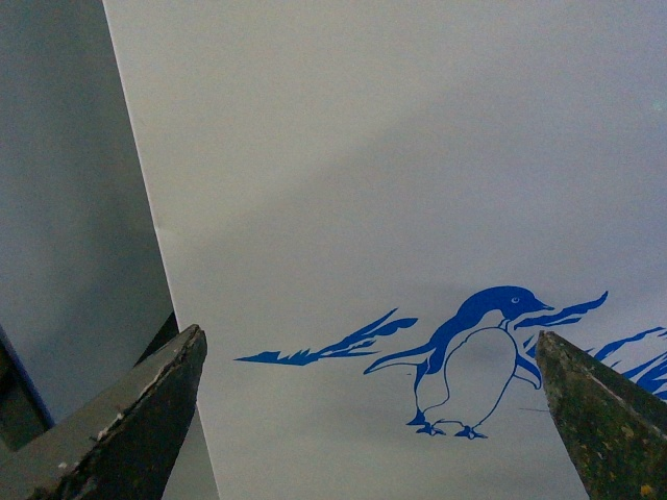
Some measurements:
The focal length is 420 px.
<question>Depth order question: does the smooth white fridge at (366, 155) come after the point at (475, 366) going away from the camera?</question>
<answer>no</answer>
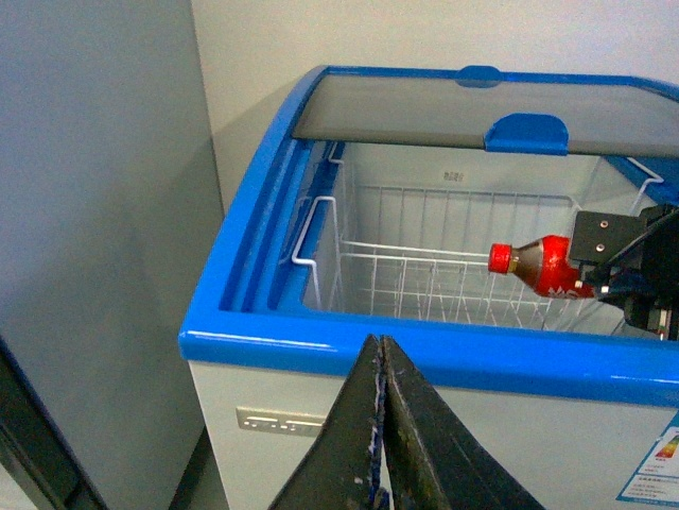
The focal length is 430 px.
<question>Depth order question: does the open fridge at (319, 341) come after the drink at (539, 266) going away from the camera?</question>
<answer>no</answer>
